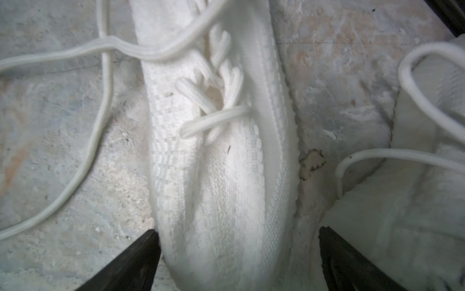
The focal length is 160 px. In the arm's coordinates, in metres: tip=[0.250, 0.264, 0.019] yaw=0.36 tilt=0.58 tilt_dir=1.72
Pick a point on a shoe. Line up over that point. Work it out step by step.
Shoe: pixel (223, 158)
Spot straight below the gripper: (237, 236)
Error right in the image ≈ -0.010 m
Error up in the image ≈ 0.042 m
Image right, in the arm's axes = (cos(yaw), sin(yaw)) = (cos(0.36), sin(0.36)) = (0.936, 0.352)
Image up, in the arm's axes = (-sin(yaw), cos(yaw)) = (-0.352, 0.936)
Move = error right * image right + error up * image up = -0.010 * (0.936, 0.352) + 0.042 * (-0.352, 0.936) = (-0.024, 0.036) m
New position = tip + move = (0.250, 0.264) + (-0.024, 0.036) = (0.226, 0.300) m
Length of the move = sqrt((-0.024)^2 + 0.036^2) = 0.043 m
Lined up before the move (within 0.02 m)? 0.043 >= 0.02, so no
